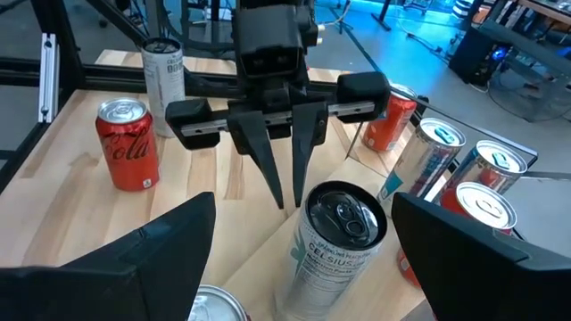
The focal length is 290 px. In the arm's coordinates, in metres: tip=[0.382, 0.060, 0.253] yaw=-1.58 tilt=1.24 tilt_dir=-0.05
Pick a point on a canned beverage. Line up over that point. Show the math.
Canned beverage: at (437, 142)
Going straight down, the gripper lands: below the picture
Error right in the picture ≈ 0.166 m
Error up in the picture ≈ 0.179 m
Picture right, in the arm's axes = (cos(yaw), sin(yaw)) = (cos(-1.58), sin(-1.58)) = (-0.009, -1.000)
Picture up, in the arm's axes = (-sin(yaw), cos(yaw)) = (1.000, -0.009)
Move = error right * picture right + error up * picture up = 0.166 * (-0.009, -1.000) + 0.179 * (1.000, -0.009) = (0.178, -0.168) m
New position = tip + move = (0.382, 0.060) + (0.178, -0.168) = (0.560, -0.108) m
Distance to move = sqrt(0.178^2 + (-0.168)^2) = 0.245 m
Lined up before the move (within 0.02 m)? 0.245 >= 0.02, so no
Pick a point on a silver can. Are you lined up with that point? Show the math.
Silver can: at (492, 166)
Going straight down, the gripper lands: below the picture
Error right in the picture ≈ 0.218 m
Error up in the picture ≈ 0.151 m
Picture right, in the arm's axes = (cos(yaw), sin(yaw)) = (cos(-1.58), sin(-1.58)) = (-0.009, -1.000)
Picture up, in the arm's axes = (-sin(yaw), cos(yaw)) = (1.000, -0.009)
Move = error right * picture right + error up * picture up = 0.218 * (-0.009, -1.000) + 0.151 * (1.000, -0.009) = (0.149, -0.219) m
New position = tip + move = (0.382, 0.060) + (0.149, -0.219) = (0.531, -0.159) m
Distance to move = sqrt(0.149^2 + (-0.219)^2) = 0.265 m
Lined up (within 0.02 m)? 0.265 >= 0.02, so no
